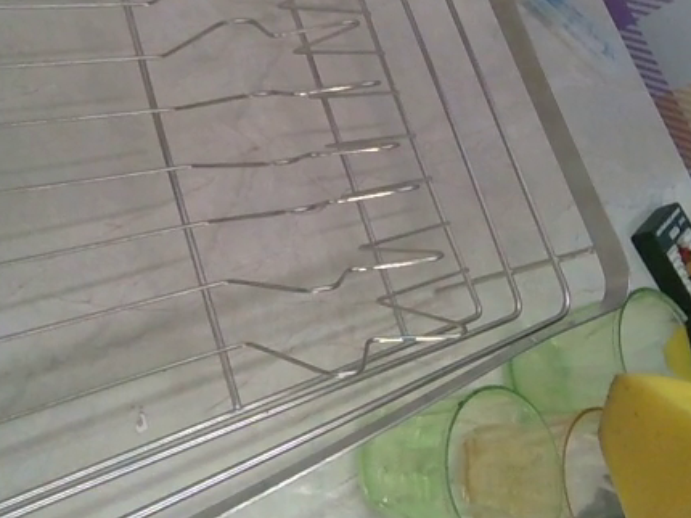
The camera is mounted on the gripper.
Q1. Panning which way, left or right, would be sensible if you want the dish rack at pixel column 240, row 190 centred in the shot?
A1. left

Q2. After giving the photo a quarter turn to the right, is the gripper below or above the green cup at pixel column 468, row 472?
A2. above

